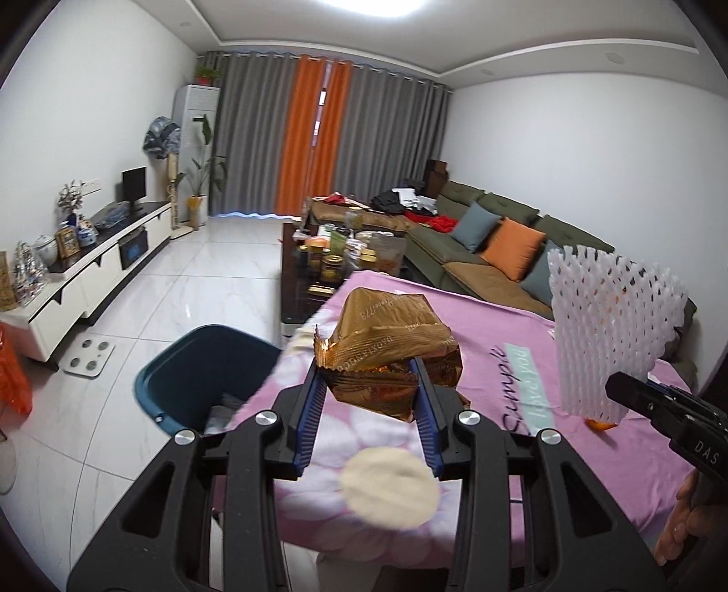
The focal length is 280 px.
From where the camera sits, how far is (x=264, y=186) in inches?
131.75

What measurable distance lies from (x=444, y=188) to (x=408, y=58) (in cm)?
180.7

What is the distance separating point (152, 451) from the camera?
2.148ft

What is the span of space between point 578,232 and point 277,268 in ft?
7.624

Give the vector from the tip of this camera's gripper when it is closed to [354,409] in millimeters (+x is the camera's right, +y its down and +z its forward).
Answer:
(-11, 78, 130)

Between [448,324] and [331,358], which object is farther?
[448,324]

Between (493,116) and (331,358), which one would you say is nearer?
(331,358)

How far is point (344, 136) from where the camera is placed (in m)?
3.260

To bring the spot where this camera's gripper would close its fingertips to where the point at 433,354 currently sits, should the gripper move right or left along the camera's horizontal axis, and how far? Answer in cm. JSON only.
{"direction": "right", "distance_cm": 3.0}

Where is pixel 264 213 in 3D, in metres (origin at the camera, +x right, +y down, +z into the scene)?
(-1.365, -1.097, 3.517)

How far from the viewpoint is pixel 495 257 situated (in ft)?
6.354

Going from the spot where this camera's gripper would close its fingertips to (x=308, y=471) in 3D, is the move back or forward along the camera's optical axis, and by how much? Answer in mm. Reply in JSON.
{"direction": "forward", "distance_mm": 60}

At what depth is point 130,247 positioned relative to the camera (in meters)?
1.496

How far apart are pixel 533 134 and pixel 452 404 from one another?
9.620ft

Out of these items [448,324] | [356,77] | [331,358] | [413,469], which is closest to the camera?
[331,358]

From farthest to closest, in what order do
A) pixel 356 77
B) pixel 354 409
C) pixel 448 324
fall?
pixel 356 77 → pixel 448 324 → pixel 354 409

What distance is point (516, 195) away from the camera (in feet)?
7.534

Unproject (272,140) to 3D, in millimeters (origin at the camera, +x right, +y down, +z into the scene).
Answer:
(-1196, -1995, 3085)

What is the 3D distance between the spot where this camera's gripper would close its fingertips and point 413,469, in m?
0.148

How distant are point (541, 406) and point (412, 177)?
3909 millimetres

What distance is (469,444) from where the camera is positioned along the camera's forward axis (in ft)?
0.214

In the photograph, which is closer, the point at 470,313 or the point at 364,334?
the point at 364,334

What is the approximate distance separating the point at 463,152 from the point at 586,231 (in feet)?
6.705

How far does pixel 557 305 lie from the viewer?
0.525ft

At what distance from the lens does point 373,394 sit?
4.05 inches

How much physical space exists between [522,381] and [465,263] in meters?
1.591

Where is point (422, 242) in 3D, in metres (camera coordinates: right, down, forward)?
(0.469, -0.434, 2.251)
